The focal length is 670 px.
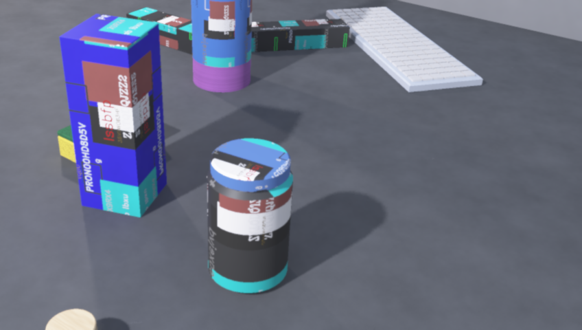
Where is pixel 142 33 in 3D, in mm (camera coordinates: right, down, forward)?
(-144, -127, 646)

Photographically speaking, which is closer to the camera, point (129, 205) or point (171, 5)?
point (129, 205)

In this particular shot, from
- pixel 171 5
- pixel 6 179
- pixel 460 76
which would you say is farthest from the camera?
pixel 171 5

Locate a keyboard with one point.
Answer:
[404, 51]

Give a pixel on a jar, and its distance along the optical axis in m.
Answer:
(249, 214), 0.571 m

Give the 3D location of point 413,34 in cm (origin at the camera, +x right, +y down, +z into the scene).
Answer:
(22.1, -23.5, 120.4)

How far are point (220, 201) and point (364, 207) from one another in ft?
0.762

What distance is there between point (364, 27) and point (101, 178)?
676 millimetres

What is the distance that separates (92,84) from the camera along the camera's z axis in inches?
25.45

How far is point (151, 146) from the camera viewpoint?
71.1 cm

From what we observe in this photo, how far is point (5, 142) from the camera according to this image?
0.836m

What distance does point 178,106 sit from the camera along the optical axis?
3.104 feet

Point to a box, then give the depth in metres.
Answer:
(116, 112), 0.655 metres

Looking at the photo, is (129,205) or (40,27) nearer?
(129,205)

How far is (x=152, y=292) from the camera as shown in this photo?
0.619 meters

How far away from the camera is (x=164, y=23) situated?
3.680 ft

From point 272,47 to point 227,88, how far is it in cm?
18.3

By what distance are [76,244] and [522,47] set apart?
0.898 meters

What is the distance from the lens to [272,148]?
600 millimetres

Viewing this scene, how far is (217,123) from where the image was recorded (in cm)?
91.0
